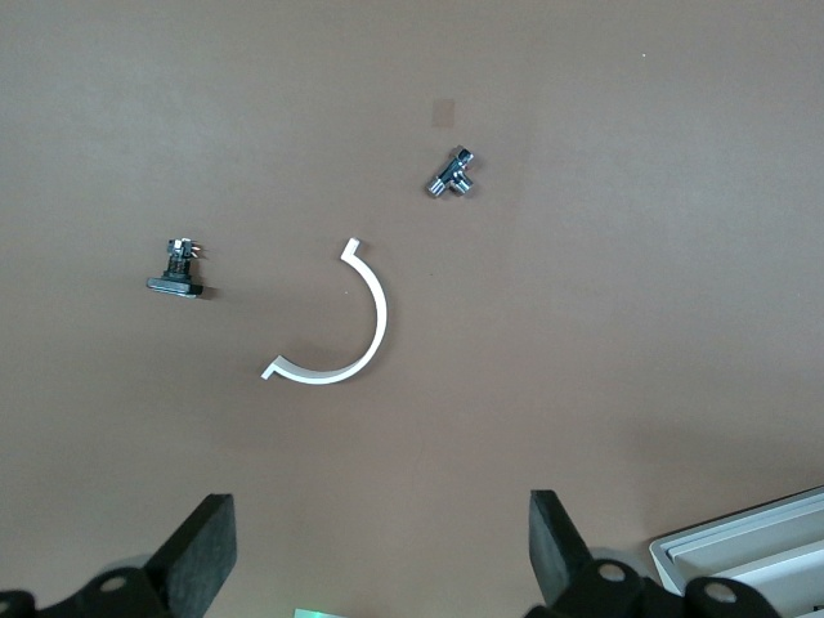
(1) What's the forward offset of the small metal fitting located at column 451, row 179 from the fingertips along the tool axis?
Solution: about 15.4 inches
(2) what's the side-to-side gap from the fingers to the small metal fitting located at column 451, row 179
Solution: right: 1.9 inches
(3) wrist cam says up or down from the gripper's centerline for the small metal fitting located at column 451, row 179?
Solution: up
